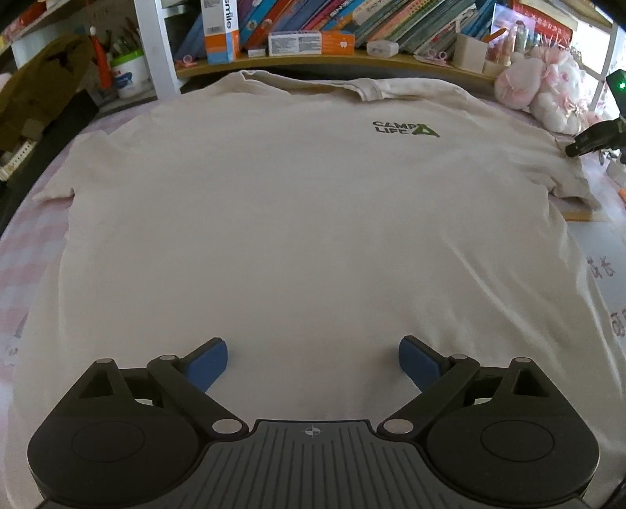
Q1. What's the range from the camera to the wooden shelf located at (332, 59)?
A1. 400 millimetres.

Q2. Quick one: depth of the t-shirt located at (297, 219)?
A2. 213 millimetres.

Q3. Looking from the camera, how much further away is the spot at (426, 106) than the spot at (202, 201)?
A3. 119 millimetres.

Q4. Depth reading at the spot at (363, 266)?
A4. 187 millimetres.

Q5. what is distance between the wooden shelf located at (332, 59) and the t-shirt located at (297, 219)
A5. 370 millimetres.

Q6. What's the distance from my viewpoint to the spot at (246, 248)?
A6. 197 millimetres.

